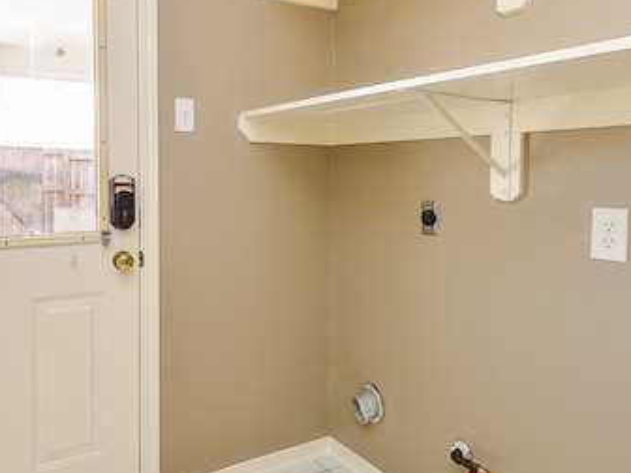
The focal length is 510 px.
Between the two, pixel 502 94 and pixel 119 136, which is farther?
pixel 119 136

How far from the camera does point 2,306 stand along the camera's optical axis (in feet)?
5.00

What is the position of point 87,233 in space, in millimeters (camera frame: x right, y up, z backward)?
(-772, 12, -1650)

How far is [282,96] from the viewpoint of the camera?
202 centimetres

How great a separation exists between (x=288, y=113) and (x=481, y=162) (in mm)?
664

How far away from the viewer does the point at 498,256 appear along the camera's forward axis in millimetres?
1594

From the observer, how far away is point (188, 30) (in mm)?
1767

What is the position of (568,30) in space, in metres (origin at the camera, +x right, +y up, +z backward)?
(0.64, 0.54, -1.37)

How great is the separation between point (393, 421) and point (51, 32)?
71.3 inches

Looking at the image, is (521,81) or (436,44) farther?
(436,44)

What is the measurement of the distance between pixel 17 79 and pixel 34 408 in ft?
3.46

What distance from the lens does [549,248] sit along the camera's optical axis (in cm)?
147

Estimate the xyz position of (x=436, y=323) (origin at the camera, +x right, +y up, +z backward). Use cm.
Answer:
(40, -29, -181)

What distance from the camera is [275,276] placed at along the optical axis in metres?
2.09

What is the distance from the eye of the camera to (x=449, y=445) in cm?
178

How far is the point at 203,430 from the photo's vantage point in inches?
77.4

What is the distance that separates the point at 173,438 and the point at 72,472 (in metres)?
0.36

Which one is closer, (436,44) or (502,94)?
(502,94)

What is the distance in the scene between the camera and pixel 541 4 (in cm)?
142

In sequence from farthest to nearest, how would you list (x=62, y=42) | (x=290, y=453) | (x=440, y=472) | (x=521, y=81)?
1. (x=290, y=453)
2. (x=440, y=472)
3. (x=62, y=42)
4. (x=521, y=81)

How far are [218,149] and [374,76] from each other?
66cm

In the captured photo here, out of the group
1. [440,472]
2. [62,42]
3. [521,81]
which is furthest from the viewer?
[440,472]

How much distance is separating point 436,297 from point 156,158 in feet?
3.52
